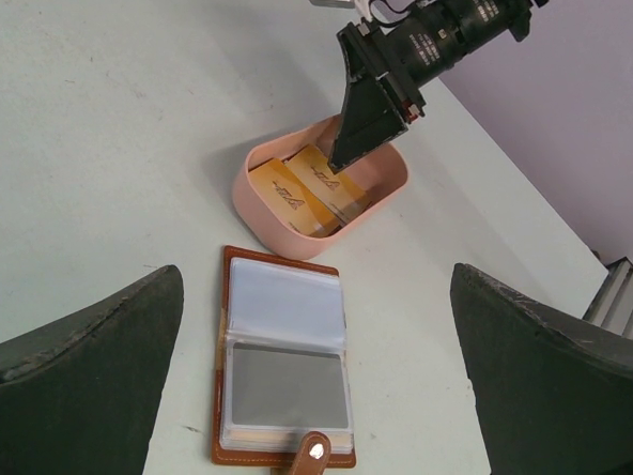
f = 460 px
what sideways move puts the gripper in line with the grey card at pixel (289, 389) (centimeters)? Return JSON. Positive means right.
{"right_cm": -2.0}
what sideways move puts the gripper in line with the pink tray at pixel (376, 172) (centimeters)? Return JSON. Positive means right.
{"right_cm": 6.1}
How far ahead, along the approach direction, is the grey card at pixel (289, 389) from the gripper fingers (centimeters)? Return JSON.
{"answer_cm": 2.9}
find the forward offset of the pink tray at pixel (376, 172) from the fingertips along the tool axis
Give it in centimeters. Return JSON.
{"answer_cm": 26.4}
